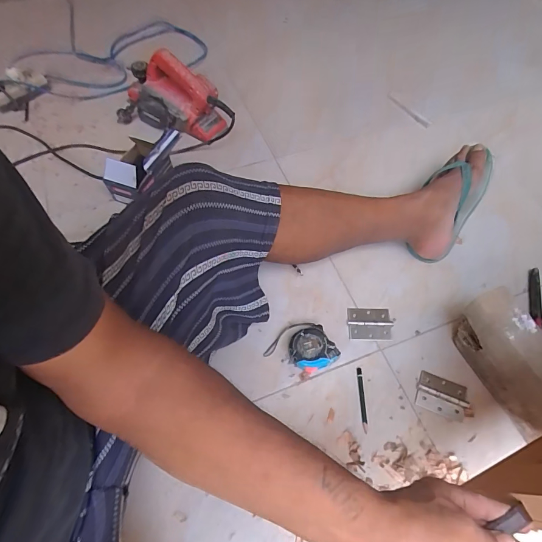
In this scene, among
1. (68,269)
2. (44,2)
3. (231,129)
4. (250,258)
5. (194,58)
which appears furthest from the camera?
(44,2)

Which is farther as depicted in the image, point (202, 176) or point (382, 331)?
point (382, 331)

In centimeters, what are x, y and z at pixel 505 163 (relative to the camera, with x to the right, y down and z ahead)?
(51.8, -23.7, 78.3)

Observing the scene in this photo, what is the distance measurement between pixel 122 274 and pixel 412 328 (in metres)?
0.477

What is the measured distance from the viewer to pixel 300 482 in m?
0.292

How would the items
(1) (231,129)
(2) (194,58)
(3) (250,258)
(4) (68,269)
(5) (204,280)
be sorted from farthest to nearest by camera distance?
(2) (194,58) → (1) (231,129) → (3) (250,258) → (5) (204,280) → (4) (68,269)

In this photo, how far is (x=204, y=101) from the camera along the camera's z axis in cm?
83.2

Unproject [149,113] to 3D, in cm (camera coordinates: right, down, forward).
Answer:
(-28.8, -37.5, 87.5)

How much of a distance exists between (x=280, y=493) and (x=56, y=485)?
0.191 m

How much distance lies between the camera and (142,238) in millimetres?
459

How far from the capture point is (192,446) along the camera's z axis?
0.302 metres

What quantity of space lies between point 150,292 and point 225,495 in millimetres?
235

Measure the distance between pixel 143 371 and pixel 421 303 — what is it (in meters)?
0.522

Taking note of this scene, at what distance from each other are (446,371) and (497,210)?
0.382 metres

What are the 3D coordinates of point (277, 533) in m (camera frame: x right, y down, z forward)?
(0.008, 0.352, 0.471)

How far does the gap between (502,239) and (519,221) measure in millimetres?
62

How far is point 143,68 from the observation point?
2.946 ft

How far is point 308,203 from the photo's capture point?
1.930ft

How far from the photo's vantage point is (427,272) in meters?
0.690

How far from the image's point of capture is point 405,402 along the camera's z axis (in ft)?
1.841

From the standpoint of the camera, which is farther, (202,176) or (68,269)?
(202,176)

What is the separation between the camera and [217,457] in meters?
0.300

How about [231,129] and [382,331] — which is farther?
[231,129]
